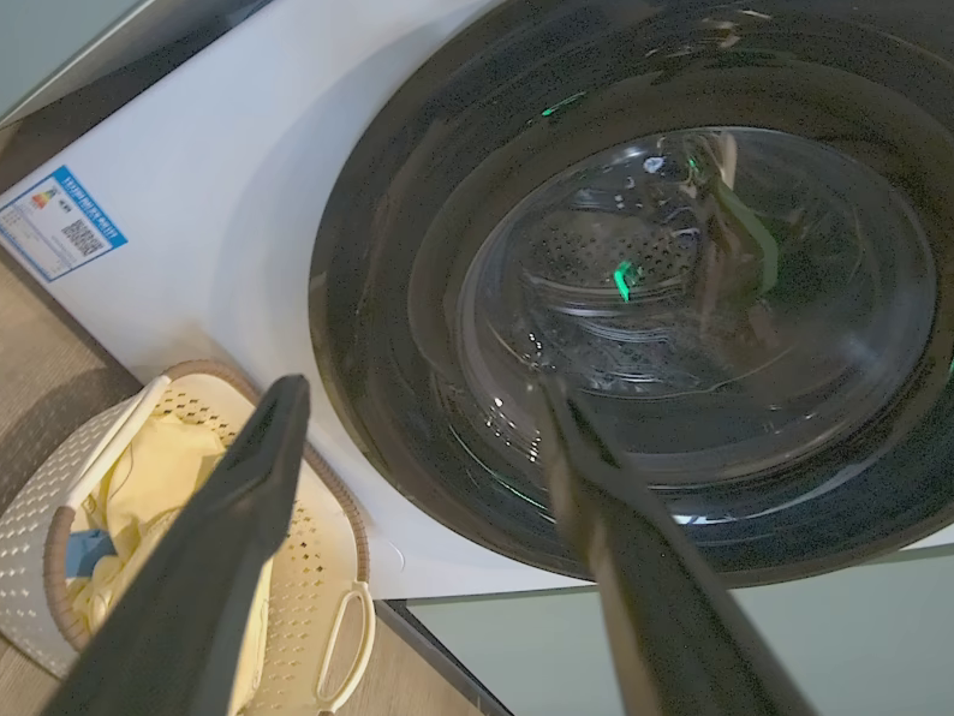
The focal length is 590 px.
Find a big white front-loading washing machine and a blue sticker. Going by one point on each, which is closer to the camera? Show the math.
Big white front-loading washing machine: at (728, 150), depth: about 32.2 cm
Blue sticker: at (55, 225), depth: about 45.0 cm
Comparison: 32.2 < 45.0
Closer: big white front-loading washing machine
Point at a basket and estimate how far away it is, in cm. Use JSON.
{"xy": [200, 393], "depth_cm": 48.5}
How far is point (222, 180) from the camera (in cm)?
38.9
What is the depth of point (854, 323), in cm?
37.5
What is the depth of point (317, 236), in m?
0.37
